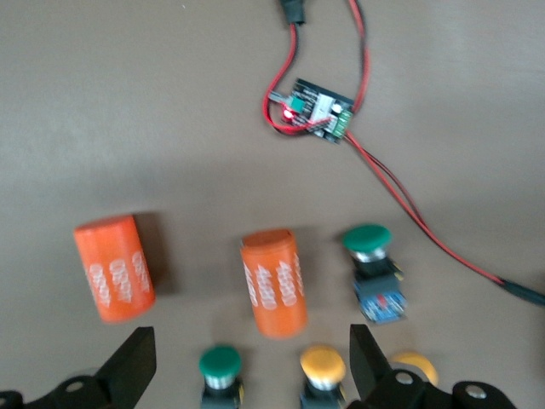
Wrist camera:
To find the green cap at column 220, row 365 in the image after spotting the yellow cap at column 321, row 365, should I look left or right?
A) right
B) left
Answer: B
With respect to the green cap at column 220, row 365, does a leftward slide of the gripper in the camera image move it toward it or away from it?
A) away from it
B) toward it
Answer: B
